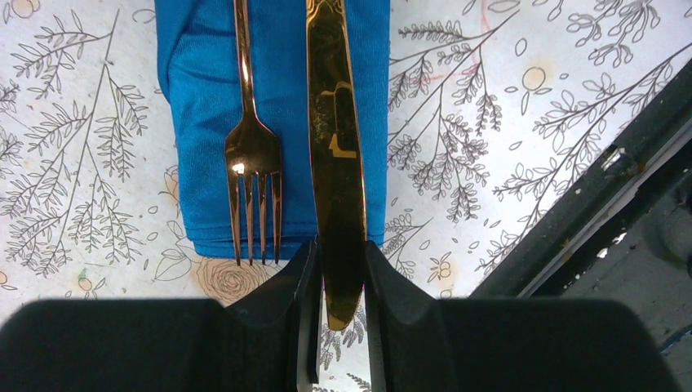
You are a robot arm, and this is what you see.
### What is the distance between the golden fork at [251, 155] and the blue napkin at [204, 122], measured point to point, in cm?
Close to 2.4 cm.

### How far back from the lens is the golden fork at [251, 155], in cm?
Looks like 14.5 cm.

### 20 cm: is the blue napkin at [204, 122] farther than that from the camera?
nope

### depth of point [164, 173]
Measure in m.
0.171 m or so.

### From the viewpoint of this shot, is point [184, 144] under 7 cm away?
nope

